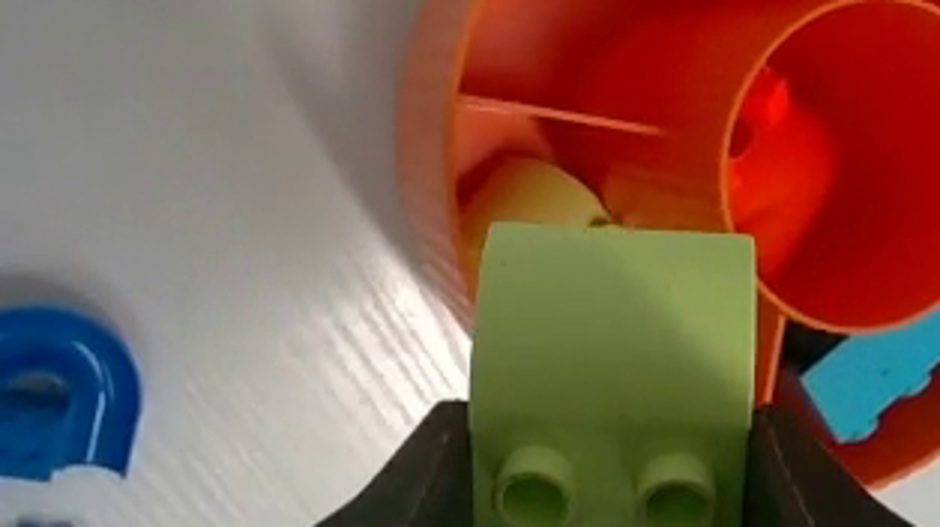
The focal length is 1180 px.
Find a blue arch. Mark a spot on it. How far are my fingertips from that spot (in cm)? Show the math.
Where the fingertips would meet: at (610, 419), depth ~ 14.9 cm
Blue arch: at (28, 390), depth ~ 26.9 cm
Ahead = object depth - fingertip depth = 26.9 - 14.9 = 12.0 cm
Right of the fingertips ~ -13.6 cm
Down from the fingertips ~ 1.1 cm
Total distance = sqrt(ahead**2 + right**2 + down**2) = sqrt(12.0**2 + (-13.6)**2 + 1.1**2) = 18.2 cm
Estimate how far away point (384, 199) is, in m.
0.301
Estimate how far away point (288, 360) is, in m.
0.298
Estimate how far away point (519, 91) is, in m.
0.283
